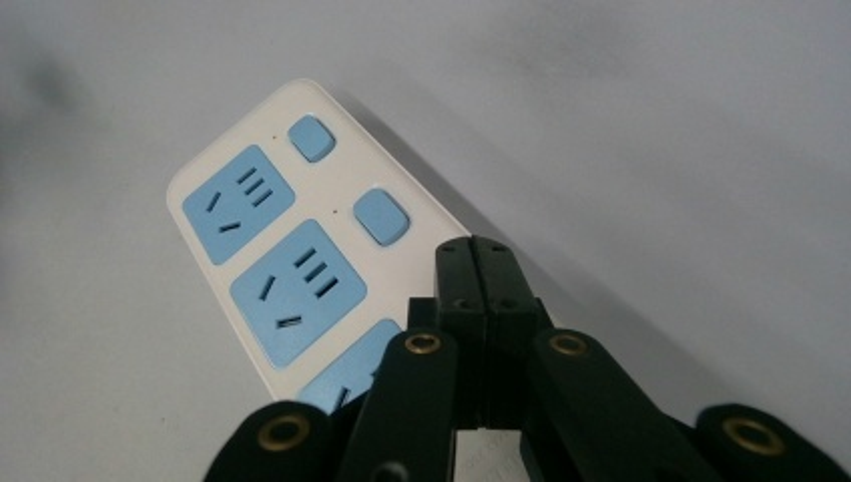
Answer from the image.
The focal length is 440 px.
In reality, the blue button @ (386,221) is 12 mm wide.
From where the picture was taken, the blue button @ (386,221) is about 127 mm away.
